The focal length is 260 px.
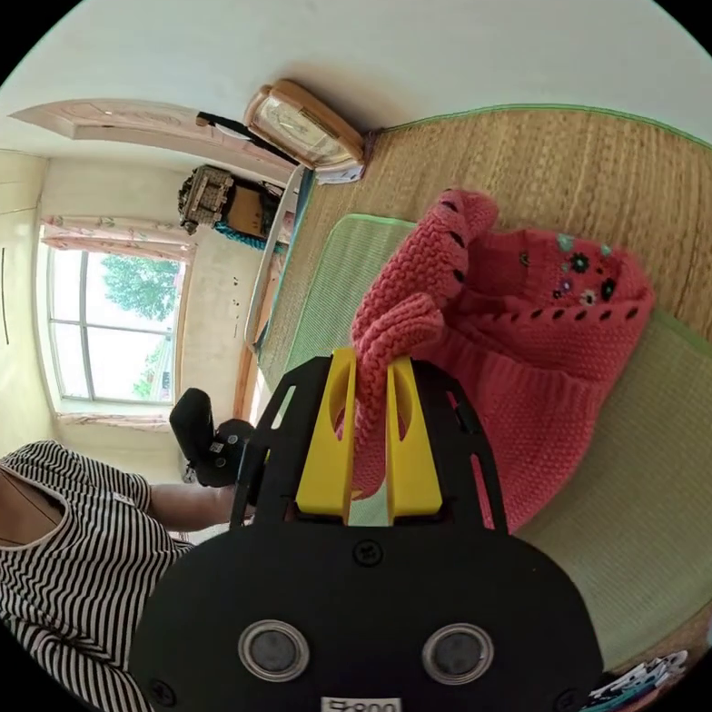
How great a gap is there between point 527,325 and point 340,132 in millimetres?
576

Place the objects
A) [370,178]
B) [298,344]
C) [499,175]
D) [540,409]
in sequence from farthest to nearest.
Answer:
1. [298,344]
2. [370,178]
3. [499,175]
4. [540,409]

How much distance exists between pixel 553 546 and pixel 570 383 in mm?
212

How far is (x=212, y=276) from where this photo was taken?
243.4 centimetres

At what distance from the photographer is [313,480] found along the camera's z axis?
66mm

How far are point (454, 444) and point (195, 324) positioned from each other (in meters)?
3.17

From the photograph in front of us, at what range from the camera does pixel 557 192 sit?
0.22 metres

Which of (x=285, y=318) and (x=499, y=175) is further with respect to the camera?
(x=285, y=318)

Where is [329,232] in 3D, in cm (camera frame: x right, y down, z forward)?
(-8.0, -35.1, 68.5)

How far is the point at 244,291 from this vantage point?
2.70m

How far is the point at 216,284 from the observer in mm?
2504

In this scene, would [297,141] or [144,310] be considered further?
[144,310]

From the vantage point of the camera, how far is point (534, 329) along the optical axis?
0.22 metres

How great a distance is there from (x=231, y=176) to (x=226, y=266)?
1069 mm

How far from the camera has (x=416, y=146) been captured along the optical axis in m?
0.41

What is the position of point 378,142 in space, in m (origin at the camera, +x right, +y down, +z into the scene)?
(0.049, -0.543, 0.518)

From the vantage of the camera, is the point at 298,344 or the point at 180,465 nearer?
the point at 298,344

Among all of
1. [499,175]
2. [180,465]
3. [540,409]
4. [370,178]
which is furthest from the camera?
[180,465]

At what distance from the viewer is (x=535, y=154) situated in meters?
0.23

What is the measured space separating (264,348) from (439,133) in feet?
3.13

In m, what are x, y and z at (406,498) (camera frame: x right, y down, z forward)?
(0.013, 0.038, 0.062)

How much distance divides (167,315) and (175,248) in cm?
85.9

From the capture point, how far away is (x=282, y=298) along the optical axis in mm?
925
